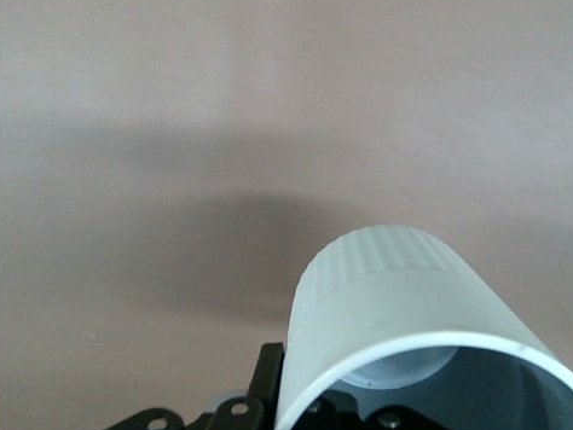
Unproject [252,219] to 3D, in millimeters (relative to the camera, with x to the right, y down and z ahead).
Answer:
(-25, 3, 352)

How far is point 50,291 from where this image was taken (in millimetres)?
384

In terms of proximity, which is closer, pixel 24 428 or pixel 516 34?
pixel 516 34

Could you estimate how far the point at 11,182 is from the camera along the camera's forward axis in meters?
0.373

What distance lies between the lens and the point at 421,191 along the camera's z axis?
330 mm

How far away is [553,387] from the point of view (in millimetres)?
127

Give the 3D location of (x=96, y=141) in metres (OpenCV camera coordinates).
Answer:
(-0.144, -0.056, 0.362)

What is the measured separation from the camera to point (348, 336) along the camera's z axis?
11.2 centimetres

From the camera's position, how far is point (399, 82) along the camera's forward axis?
32.1 centimetres

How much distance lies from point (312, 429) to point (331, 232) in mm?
240

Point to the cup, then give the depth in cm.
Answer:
(438, 364), 19.5 cm

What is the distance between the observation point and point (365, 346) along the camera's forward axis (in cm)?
10.5

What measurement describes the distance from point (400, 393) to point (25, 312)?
32.0 centimetres

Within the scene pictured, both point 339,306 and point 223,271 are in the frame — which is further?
point 223,271

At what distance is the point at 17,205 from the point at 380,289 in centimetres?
34.1

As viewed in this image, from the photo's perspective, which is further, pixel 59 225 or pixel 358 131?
pixel 59 225

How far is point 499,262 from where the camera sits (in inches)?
12.92

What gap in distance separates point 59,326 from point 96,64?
208 mm
